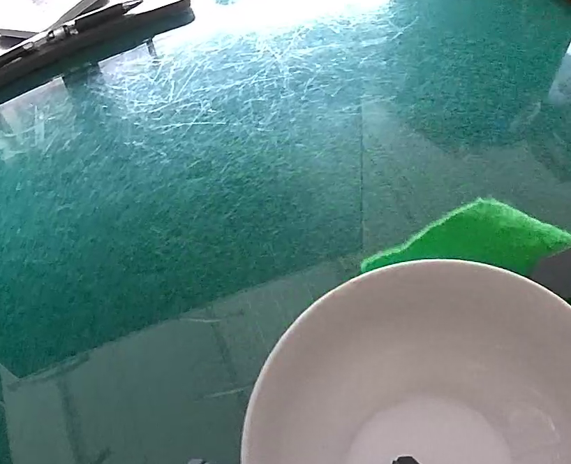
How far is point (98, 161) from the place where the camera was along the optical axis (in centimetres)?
26.9

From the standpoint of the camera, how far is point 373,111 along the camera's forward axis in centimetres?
27.2

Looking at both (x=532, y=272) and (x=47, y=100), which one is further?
(x=47, y=100)

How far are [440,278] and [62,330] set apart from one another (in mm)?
157

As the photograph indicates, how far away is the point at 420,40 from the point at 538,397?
0.821 ft

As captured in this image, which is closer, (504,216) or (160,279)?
(504,216)

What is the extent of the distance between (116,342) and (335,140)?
0.142 m

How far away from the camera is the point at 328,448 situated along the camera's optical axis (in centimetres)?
13.7

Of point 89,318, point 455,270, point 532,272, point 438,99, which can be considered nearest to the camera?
point 455,270

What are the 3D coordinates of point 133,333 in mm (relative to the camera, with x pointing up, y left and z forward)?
(-40, 62, 202)

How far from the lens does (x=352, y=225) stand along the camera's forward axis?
22.5 centimetres

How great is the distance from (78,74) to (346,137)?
195 mm

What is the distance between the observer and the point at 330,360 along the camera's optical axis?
14.2 cm

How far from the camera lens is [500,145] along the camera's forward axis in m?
0.252

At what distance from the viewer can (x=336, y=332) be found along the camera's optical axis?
0.142 meters

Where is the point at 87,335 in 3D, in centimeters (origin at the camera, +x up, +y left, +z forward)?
(-4.0, 8.4, 20.4)

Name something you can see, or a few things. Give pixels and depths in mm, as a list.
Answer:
- white bowl (441, 401): 144 mm
- bench (153, 198): 246 mm

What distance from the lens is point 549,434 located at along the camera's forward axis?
12.8 cm
